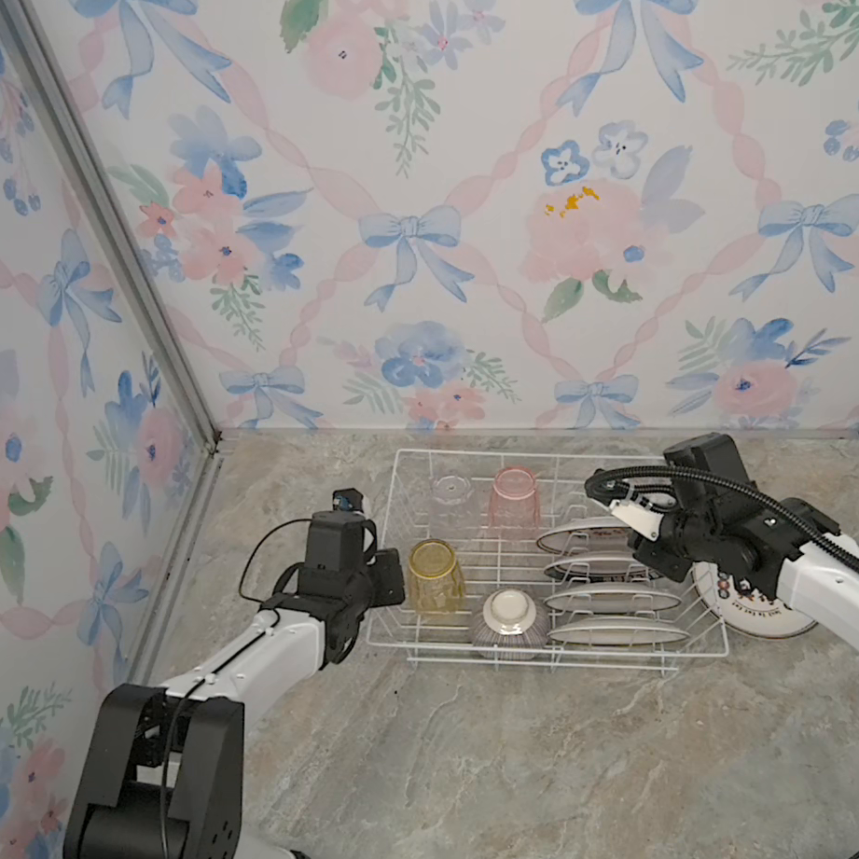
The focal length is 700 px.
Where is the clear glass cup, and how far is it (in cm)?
(453, 487), 101.8 cm
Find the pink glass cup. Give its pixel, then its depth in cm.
(518, 512), 101.8 cm
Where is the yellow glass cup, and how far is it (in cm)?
(438, 579), 91.7 cm
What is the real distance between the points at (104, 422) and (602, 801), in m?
0.830
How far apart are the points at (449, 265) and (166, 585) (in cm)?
65.5
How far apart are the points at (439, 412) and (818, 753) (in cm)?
78.3
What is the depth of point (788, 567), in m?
0.566
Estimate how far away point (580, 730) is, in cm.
89.8
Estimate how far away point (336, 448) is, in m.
1.215
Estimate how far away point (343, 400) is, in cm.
121.8
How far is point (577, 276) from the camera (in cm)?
103.2
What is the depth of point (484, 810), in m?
0.839
